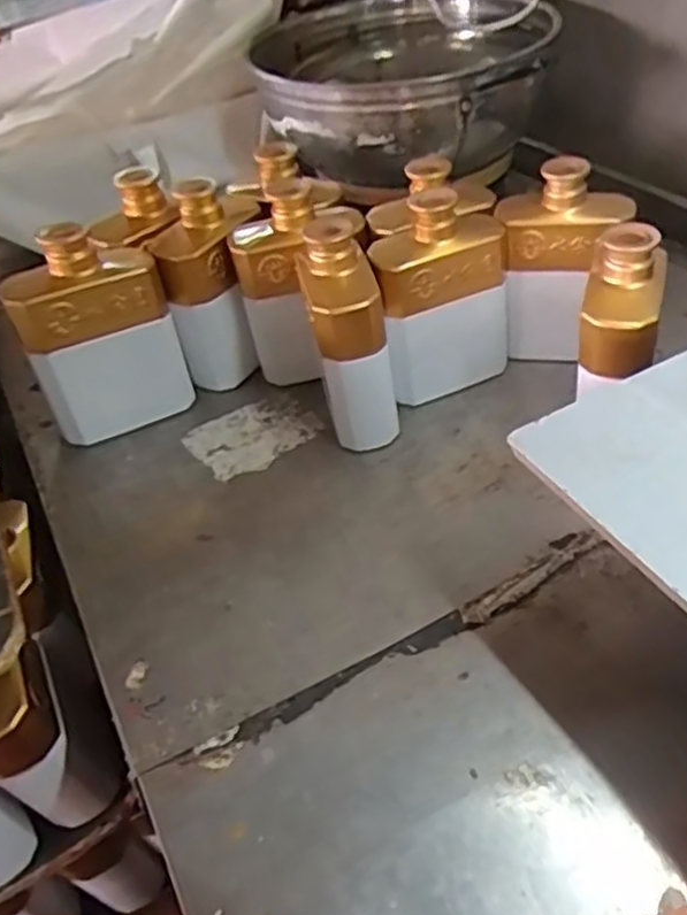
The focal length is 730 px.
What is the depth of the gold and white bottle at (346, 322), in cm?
58.2
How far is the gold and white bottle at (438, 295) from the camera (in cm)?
60.1
